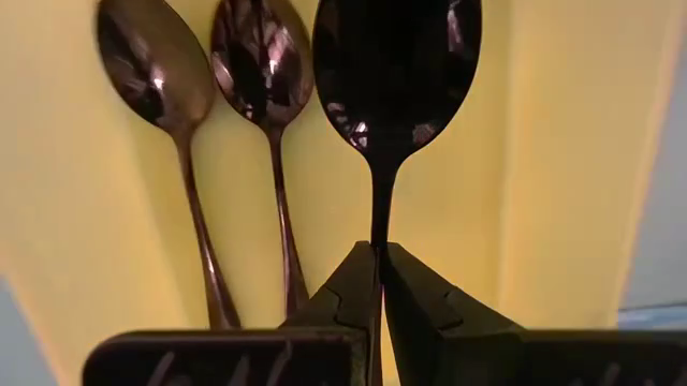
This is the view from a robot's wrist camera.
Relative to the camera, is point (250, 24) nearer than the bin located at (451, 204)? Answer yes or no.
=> Yes
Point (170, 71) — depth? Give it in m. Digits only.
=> 0.122
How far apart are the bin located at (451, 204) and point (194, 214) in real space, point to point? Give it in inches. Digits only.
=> 4.7
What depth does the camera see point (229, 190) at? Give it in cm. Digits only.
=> 15.5
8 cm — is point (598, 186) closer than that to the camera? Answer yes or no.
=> No
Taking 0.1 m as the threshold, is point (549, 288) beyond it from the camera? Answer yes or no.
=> Yes
